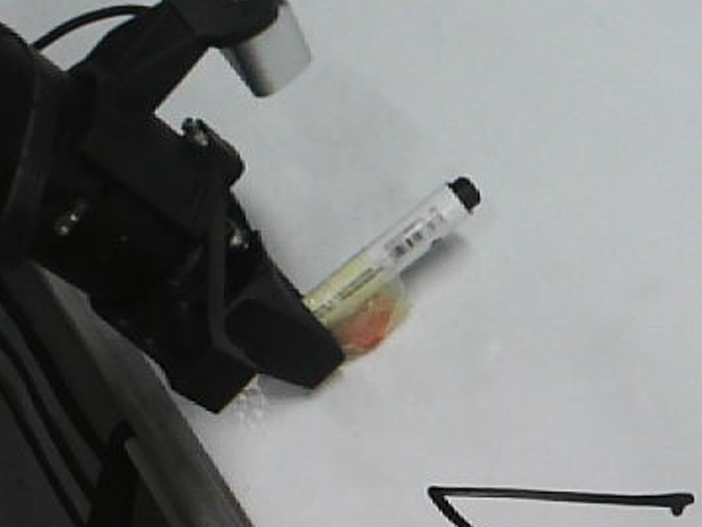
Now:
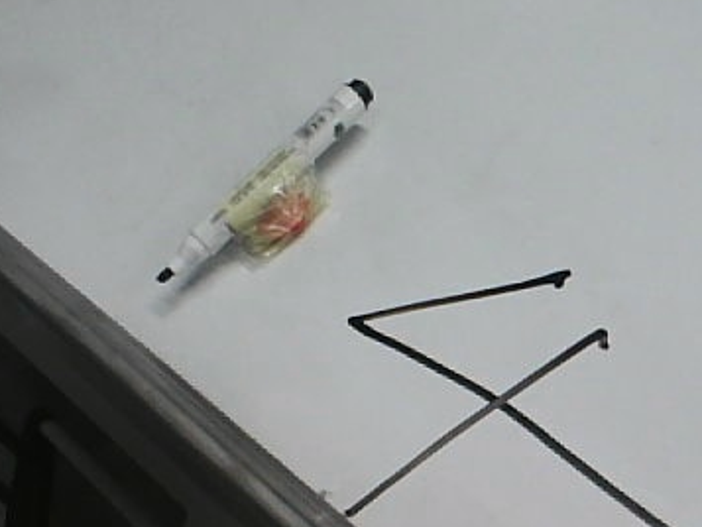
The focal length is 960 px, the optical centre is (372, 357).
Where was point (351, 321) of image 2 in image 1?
[431, 492]
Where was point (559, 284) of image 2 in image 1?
[677, 510]
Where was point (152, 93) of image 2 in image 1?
[258, 134]
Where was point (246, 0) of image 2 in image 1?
[376, 28]
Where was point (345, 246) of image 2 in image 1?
[438, 391]
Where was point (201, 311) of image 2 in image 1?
[273, 434]
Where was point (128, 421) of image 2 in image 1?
out of view
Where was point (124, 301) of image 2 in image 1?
hidden
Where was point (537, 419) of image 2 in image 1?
out of view
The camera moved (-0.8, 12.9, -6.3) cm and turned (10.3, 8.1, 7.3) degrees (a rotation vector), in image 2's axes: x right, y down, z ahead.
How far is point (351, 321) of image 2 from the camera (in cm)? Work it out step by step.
In image 1: (431, 492)
Lens distortion: small
Corrected for the turn = (431, 492) rotated by (-10.3, -8.1, -7.3) degrees = (323, 674)
Shift in y = 674 - 321 = 353 px
Pixels from centre = 674 - 357 = 317 px
Depth = (focal length * move down - pixels from centre * move ahead) / shift = (960 * 12.9 - 317 * (-6.3)) / 353 = (12384 - (-1997.1)) / 353 = 14381.1 / 353 = 40.7 cm
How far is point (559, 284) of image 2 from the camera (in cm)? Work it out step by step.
In image 1: (677, 510)
Lens distortion: small
Corrected for the turn = (677, 510) rotated by (-10.3, -8.1, -7.3) degrees = (570, 652)
Shift in y = 652 - 284 = 368 px
Pixels from centre = 652 - 357 = 295 px
Depth = (focal length * move down - pixels from centre * move ahead) / shift = (960 * 12.9 - 295 * (-6.3)) / 368 = (12384 - (-1858.5)) / 368 = 14242.5 / 368 = 38.7 cm
